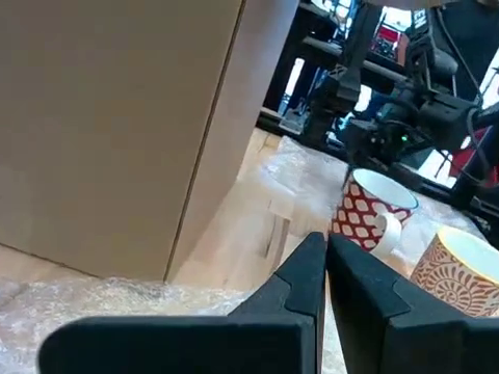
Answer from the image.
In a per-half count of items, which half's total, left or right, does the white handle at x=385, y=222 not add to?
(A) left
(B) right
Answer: (A)
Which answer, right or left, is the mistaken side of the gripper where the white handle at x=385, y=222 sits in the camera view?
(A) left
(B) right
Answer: (A)
